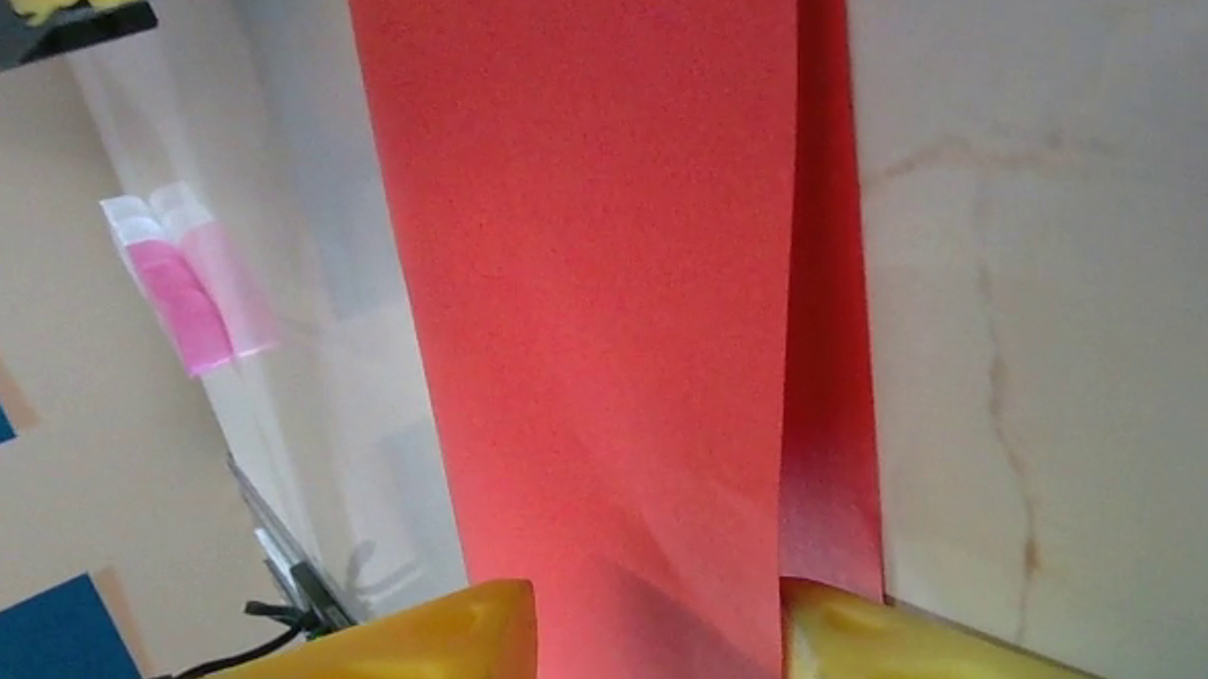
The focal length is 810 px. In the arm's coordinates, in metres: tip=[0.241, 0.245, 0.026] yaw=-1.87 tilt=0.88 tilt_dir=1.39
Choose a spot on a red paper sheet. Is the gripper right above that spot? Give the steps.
Red paper sheet: at (577, 3)
Spot straight below the gripper: (727, 566)
Error right in the picture ~ -0.031 m
Error up in the picture ~ 0.062 m
Picture right, in the arm's axes = (cos(yaw), sin(yaw)) = (cos(-1.87), sin(-1.87)) = (-0.295, -0.956)
Picture up, in the arm's axes = (-sin(yaw), cos(yaw)) = (0.956, -0.295)
Move = error right * picture right + error up * picture up = -0.031 * (-0.295, -0.956) + 0.062 * (0.956, -0.295) = (0.068, 0.011) m
Target = tip + move = (0.241, 0.245) + (0.068, 0.011) = (0.309, 0.256) m
Distance to move = sqrt(0.068**2 + 0.011**2) = 0.069 m
Lined up (within 0.02 m)? 0.069 >= 0.02, so no
